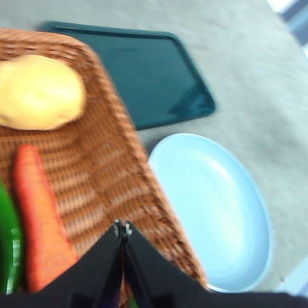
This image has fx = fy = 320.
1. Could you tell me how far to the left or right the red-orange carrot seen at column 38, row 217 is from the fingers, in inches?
2.6 inches left.
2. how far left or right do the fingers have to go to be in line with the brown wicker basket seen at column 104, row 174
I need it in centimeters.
1.9 centimeters left.
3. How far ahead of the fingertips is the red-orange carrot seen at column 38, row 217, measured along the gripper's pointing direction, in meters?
About 0.114 meters.
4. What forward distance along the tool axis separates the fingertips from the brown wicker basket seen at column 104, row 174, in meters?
About 0.192 meters.
